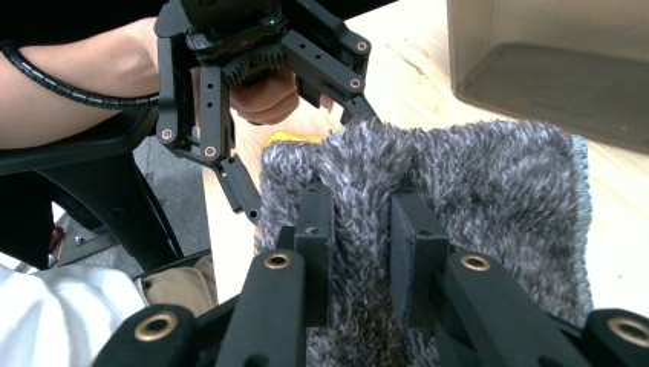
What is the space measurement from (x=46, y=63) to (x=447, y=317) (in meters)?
0.334

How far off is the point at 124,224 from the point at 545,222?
0.491 metres

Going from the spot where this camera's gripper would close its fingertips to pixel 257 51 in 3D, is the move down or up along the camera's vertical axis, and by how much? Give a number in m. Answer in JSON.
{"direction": "up", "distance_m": 0.078}

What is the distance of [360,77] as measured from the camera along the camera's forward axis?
0.168 m

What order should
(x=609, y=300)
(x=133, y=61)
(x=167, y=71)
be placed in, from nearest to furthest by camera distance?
(x=167, y=71) < (x=609, y=300) < (x=133, y=61)

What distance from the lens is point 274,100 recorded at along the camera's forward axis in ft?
0.682

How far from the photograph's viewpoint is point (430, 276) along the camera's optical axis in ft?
0.236

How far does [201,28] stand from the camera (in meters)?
0.164

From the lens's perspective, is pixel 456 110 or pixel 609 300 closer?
pixel 609 300

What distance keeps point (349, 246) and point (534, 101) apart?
29.6 centimetres

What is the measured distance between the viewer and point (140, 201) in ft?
1.453

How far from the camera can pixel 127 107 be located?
282 mm

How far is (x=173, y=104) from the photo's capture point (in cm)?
15.8

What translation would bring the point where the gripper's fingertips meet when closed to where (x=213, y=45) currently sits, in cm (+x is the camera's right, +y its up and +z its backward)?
(-6.3, 7.6, -4.9)

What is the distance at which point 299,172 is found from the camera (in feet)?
0.306

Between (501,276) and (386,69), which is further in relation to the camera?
(386,69)

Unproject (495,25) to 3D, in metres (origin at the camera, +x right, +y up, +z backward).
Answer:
(0.175, 0.163, -0.336)

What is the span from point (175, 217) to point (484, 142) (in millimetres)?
1342

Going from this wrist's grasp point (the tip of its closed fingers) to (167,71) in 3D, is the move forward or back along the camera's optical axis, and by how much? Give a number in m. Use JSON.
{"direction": "forward", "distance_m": 0.050}

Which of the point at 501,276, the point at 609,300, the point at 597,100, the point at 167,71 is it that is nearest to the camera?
the point at 501,276

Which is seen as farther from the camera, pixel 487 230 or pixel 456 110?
pixel 456 110

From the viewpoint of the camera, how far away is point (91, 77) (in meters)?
0.265

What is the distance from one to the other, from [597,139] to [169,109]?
1.012 feet

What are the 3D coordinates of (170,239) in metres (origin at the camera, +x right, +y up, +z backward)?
(-0.243, -0.087, -0.526)

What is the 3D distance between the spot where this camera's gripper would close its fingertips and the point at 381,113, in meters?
0.246

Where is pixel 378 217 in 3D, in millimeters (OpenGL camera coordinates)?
(14, -9, -87)
